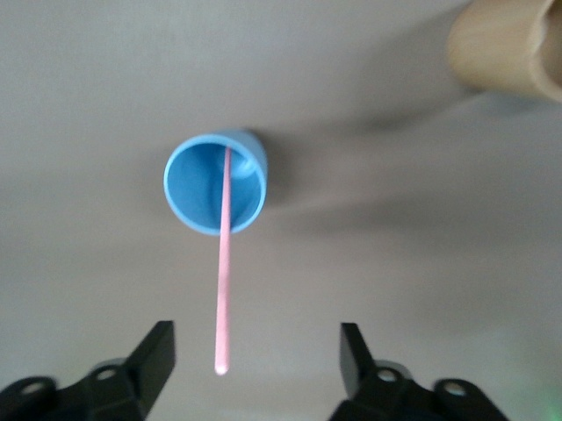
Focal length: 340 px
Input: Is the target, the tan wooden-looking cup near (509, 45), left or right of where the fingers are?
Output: right
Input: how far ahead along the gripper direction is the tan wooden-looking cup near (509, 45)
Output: 65 mm
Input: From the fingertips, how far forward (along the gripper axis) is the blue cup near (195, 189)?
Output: 144 mm
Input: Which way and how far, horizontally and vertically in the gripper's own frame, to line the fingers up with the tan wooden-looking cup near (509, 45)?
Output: 154 mm to the right; 158 mm up
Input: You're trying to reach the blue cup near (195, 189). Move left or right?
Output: left
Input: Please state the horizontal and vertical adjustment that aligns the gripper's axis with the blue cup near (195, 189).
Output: 65 mm to the left; 64 mm up
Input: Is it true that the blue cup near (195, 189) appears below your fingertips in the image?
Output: no
